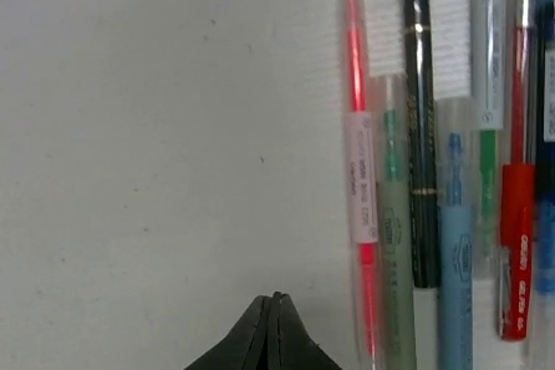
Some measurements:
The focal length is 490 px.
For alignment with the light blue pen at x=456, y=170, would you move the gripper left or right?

Right!

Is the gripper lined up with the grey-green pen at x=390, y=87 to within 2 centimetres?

no

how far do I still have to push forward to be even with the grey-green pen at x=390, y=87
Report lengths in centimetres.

Approx. 7.8 centimetres.

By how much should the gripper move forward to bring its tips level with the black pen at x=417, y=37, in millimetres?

About 87 millimetres.

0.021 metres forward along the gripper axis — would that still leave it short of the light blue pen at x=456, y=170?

yes

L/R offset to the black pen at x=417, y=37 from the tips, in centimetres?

From here, 5.1 centimetres right.

